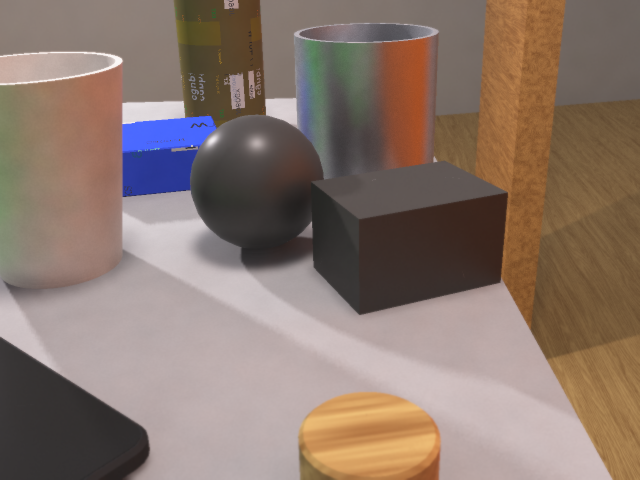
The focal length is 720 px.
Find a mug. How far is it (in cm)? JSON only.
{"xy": [367, 95], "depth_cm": 38.4}
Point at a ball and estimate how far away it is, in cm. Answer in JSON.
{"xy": [255, 181], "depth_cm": 32.8}
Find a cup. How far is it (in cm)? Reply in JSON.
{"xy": [60, 167], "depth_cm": 30.7}
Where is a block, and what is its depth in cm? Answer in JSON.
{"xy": [407, 234], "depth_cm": 29.8}
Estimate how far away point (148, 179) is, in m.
0.445
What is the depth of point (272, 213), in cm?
33.4
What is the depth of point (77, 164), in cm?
31.1
